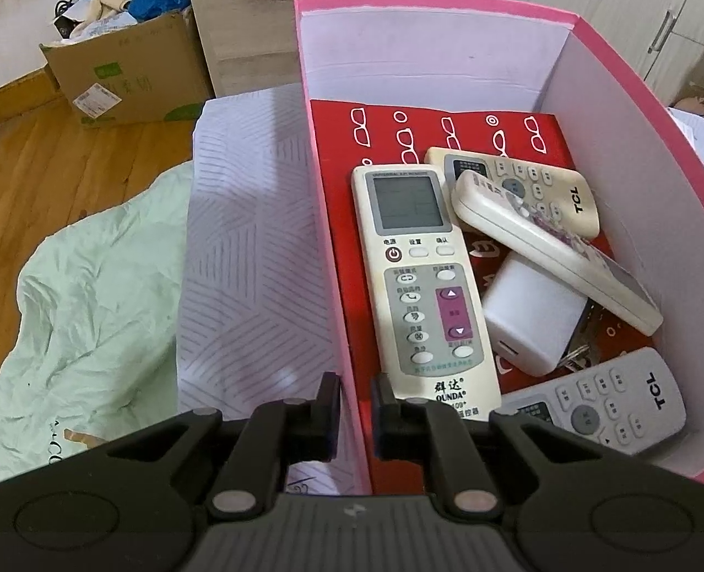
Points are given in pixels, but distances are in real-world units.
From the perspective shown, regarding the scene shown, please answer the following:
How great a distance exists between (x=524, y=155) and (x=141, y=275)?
575mm

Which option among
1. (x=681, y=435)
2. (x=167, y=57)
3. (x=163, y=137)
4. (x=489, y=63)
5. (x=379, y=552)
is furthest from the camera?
(x=163, y=137)

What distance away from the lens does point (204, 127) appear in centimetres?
30.1

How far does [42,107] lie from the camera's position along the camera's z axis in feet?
2.80

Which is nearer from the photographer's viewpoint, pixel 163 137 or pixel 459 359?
pixel 459 359

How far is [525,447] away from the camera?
0.07 meters

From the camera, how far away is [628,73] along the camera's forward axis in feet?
0.65

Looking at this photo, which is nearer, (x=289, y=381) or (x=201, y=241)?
(x=289, y=381)

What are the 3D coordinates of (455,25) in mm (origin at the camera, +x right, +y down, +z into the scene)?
(70, -176, 233)

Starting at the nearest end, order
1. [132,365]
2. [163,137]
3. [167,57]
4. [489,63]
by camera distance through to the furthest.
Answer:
[489,63] < [132,365] < [167,57] < [163,137]

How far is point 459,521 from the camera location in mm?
54

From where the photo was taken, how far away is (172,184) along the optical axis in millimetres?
677

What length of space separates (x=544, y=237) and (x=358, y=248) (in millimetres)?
97

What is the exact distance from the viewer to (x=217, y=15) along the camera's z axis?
19.97 inches

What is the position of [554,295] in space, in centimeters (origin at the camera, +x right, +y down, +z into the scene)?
(10.9, 0.5, 20.5)

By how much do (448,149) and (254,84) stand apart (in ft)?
1.71

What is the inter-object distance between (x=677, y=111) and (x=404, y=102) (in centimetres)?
37.4

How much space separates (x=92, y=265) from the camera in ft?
1.96

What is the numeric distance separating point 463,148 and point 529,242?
11.4cm

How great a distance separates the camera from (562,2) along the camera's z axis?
487mm

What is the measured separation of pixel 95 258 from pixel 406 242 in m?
0.61

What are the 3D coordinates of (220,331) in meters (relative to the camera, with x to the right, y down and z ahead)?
(-0.076, 0.026, 0.228)

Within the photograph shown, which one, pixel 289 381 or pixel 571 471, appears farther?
pixel 289 381
